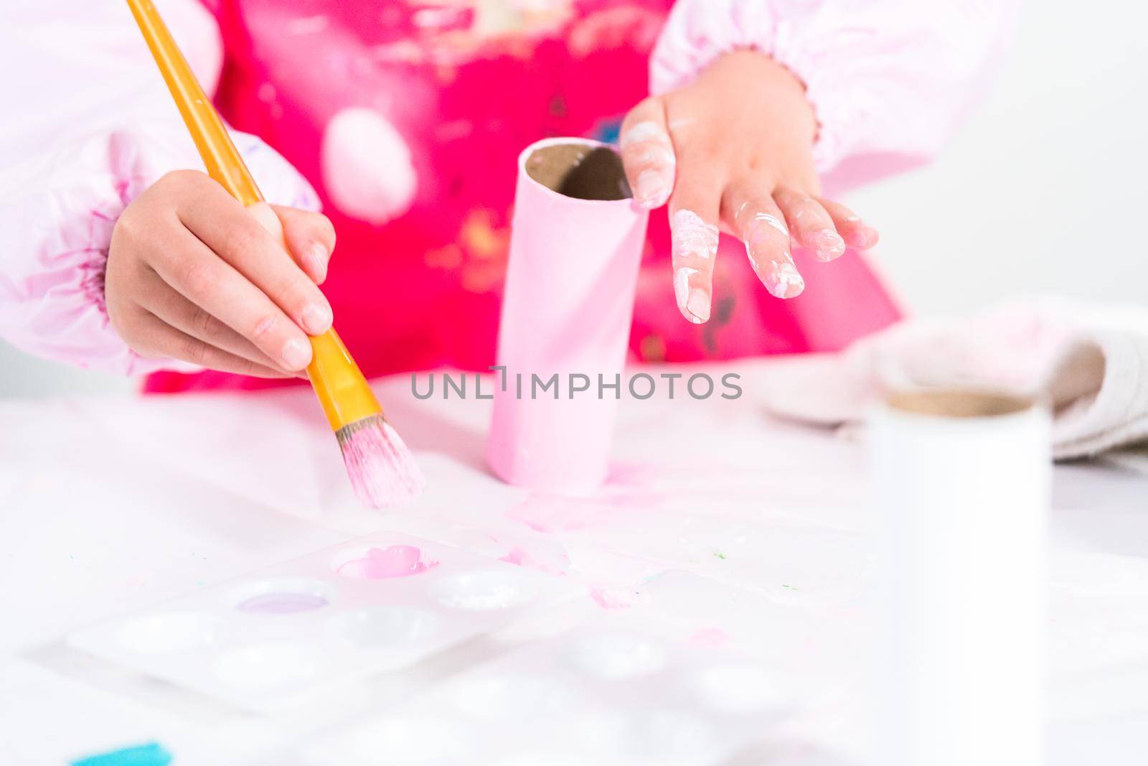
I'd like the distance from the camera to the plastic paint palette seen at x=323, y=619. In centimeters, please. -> 54.1 centimeters
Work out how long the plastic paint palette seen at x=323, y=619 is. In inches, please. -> 6.1 inches
